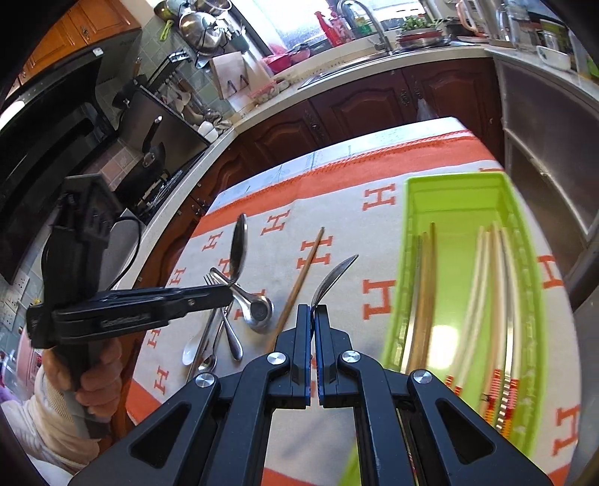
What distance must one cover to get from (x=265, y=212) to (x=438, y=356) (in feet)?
1.204

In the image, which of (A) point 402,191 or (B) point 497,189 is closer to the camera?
(B) point 497,189

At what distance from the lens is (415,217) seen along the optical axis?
22.9 cm

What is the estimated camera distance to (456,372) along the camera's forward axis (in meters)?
0.133

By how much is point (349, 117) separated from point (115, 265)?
0.922 m

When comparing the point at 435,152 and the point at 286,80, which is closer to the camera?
the point at 435,152

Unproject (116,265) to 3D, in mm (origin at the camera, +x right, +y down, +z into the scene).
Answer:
(-516, 24, 449)

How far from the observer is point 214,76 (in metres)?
0.763

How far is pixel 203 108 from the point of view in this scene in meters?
0.911

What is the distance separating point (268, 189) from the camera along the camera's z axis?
0.476 m

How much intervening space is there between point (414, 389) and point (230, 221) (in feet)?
1.575

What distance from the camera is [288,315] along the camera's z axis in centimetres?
25.4

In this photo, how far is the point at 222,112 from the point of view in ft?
3.099

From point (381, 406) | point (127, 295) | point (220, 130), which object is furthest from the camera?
point (220, 130)

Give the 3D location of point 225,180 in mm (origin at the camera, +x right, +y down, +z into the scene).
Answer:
(-325, -292, 811)

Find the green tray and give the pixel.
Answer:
(524,262)

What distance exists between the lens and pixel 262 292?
0.967 feet

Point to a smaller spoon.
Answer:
(333, 279)

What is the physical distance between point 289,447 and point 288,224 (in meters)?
0.306
